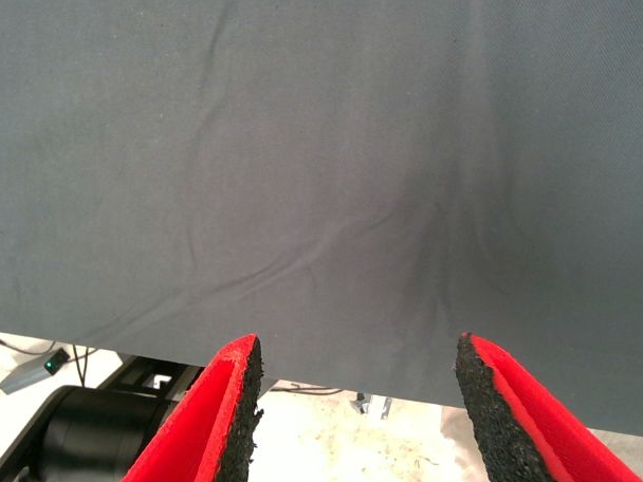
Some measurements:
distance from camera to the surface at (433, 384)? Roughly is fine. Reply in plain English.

30 cm from the camera.

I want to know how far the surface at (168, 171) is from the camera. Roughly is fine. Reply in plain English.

I'd estimate 24 cm.

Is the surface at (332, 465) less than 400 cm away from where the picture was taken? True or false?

True

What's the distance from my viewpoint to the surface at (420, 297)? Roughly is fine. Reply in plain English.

About 27 cm.

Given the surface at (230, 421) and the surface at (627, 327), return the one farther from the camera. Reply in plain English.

The surface at (627, 327), by depth.

